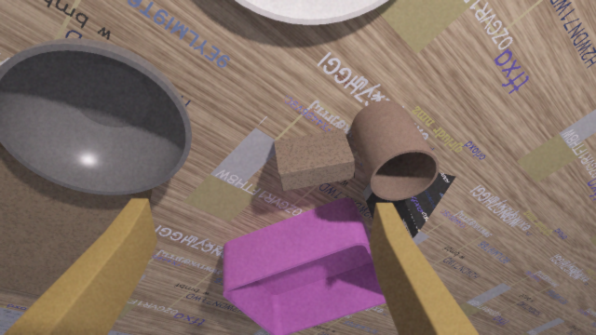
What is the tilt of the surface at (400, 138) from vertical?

0°.

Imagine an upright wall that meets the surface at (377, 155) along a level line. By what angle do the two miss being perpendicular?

90°.

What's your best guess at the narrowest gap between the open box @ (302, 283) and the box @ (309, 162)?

68 millimeters.

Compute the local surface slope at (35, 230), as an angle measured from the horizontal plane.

0°.

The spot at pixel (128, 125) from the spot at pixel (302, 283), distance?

290 millimeters.

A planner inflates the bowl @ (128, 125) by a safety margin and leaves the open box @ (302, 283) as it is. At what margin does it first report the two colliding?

135 millimeters.

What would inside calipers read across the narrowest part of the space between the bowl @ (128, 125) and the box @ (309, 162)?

68 millimeters.

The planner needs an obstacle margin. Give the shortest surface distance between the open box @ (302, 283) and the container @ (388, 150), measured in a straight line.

65 millimeters.

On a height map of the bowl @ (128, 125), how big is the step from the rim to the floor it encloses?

40 millimeters.

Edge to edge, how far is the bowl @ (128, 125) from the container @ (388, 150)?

126 millimeters.

